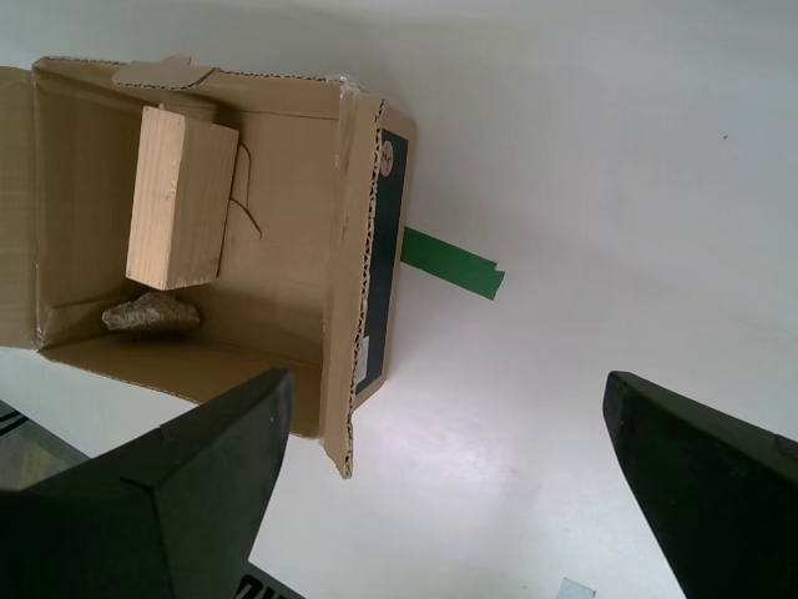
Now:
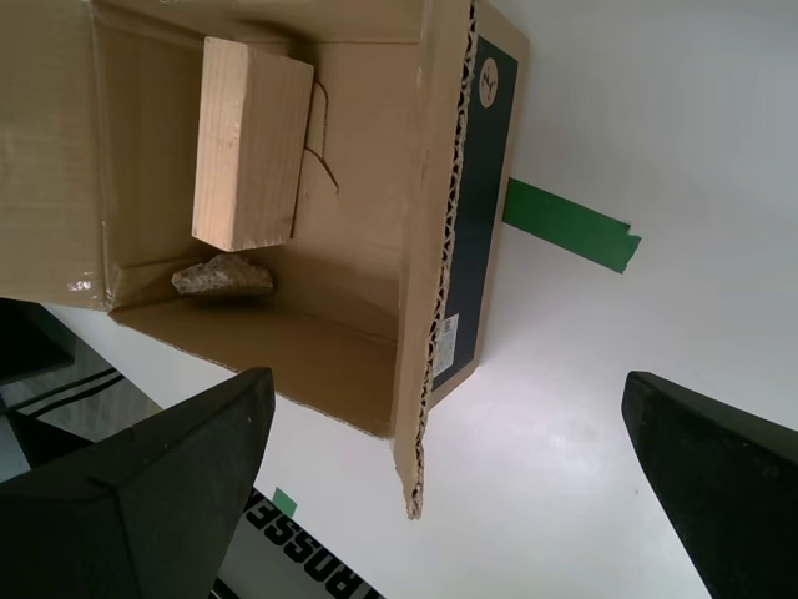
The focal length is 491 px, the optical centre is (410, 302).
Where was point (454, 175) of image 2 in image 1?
[368, 237]
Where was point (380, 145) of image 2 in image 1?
[298, 198]
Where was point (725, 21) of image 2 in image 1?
[548, 122]
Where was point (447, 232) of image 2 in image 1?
[364, 275]
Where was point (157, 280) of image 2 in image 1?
[85, 318]
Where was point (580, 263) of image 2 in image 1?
[461, 293]
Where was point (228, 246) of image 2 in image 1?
[163, 285]
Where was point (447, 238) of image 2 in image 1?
[364, 279]
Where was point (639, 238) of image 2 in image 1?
[503, 273]
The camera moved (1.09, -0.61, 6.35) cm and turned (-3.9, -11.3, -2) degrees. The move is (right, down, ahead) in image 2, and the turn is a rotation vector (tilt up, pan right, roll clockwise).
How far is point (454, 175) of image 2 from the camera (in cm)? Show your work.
Match in image 1: (368, 237)
Lens distortion: small
Corrected for the turn = (368, 237) rotated by (3.9, 11.3, 2) degrees = (468, 203)
Shift in y = 203 − 175 = 28 px
Pixels from centre = 203 − 302 = -99 px
Depth = (focal length × move down − pixels from centre × move ahead) ÷ shift = (491 × (-0.61) − (-99) × 6.35) ÷ 28 = (-299.51 − (-628.65)) ÷ 28 = 329.14 ÷ 28 = 11.8 cm
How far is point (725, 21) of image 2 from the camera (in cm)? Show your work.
Match in image 1: (548, 122)
Lens distortion: small
Corrected for the turn = (548, 122) rotated by (3.9, 11.3, 2) degrees = (674, 73)
Shift in y = 73 − 21 = 52 px
Pixels from centre = 73 − 302 = -229 px
Depth = (focal length × move down − pixels from centre × move ahead) ÷ shift = (491 × (-0.61) − (-229) × 6.35) ÷ 52 = (-299.51 − (-1454.15)) ÷ 52 = 1154.64 ÷ 52 = 22.2 cm
